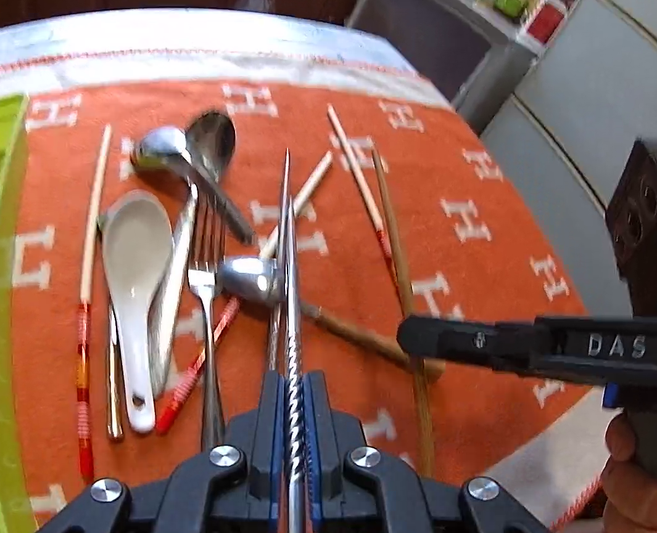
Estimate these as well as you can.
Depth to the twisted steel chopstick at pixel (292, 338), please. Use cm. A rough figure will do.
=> 13
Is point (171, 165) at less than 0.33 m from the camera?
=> Yes.
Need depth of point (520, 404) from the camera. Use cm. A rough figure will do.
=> 24
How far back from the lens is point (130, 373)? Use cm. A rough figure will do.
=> 16
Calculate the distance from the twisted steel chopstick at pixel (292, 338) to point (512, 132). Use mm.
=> 796
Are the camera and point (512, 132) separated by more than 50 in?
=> No.
